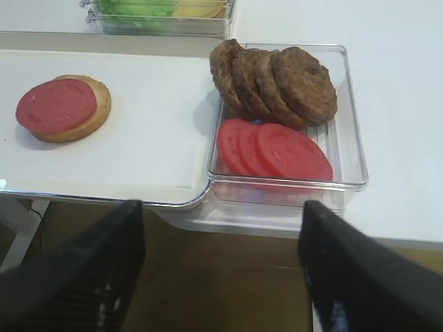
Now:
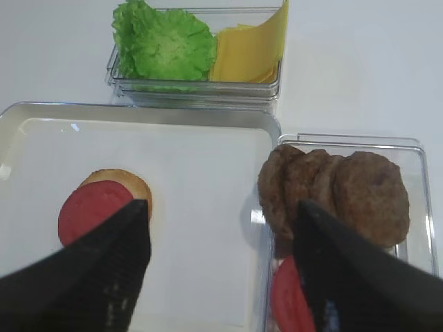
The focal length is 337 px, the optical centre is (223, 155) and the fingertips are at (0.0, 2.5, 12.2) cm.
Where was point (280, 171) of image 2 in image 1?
[229, 53]
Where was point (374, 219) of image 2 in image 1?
[307, 91]
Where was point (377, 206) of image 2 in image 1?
[310, 86]
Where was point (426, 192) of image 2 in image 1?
[350, 89]
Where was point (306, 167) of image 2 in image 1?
[251, 54]
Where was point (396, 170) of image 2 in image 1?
[325, 70]
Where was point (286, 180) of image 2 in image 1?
[234, 58]
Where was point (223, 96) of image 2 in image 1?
[183, 26]
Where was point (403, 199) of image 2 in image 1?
[332, 92]
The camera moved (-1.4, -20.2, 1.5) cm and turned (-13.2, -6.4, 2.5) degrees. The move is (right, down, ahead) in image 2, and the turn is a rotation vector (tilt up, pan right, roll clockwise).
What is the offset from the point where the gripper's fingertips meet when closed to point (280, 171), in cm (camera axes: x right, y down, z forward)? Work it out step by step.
In image 1: (229, 53)
Lens distortion: small
Without the rotation = (229, 53) rotated by (13.2, 6.4, -2.5) degrees = (263, -42)
Parallax in y = -42 - 171 = -213 px
Pixels from centre = -42 - 155 = -197 px
Depth = (focal length · move down - pixels from centre · move ahead) / parallax = (337 · (-20.2) - (-197) · 1.5) / (-213) = (-6807.4 - (-295.5)) / (-213) = -6511.9 / (-213) = 30.6 cm
Right of the camera = (x - centre x) · depth / focal length = (280 - 223) · 30.6 / 337 = 5.2 cm
Down from the camera = (y - centre y) · depth / focal length = (171 - 155) · 30.6 / 337 = 1.5 cm
Offset = (right, down, depth) - fingertips = (5.2, 1.5, 30.6) - (0.0, 2.5, 12.2) = (5.2, -1.0, 18.4) cm
Would the fingertips close on that exact spot? no
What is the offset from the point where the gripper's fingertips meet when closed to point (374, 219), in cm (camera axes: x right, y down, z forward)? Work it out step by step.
In image 1: (307, 91)
Lens distortion: small
Without the rotation = (307, 91) rotated by (13.2, 6.4, -2.5) degrees = (352, -4)
Parallax in y = -4 - 219 = -223 px
Pixels from centre = -4 - 155 = -159 px
Depth = (focal length · move down - pixels from centre · move ahead) / parallax = (337 · (-20.2) - (-159) · 1.5) / (-223) = (-6807.4 - (-238.5)) / (-223) = -6568.9 / (-223) = 29.5 cm
Right of the camera ≈ 13.1 cm
Down from the camera ≈ 5.5 cm
Offset = (right, down, depth) - fingertips = (13.1, 5.5, 29.5) - (0.0, 2.5, 12.2) = (13.1, 3.0, 17.3) cm
Would the fingertips close on that exact spot? no
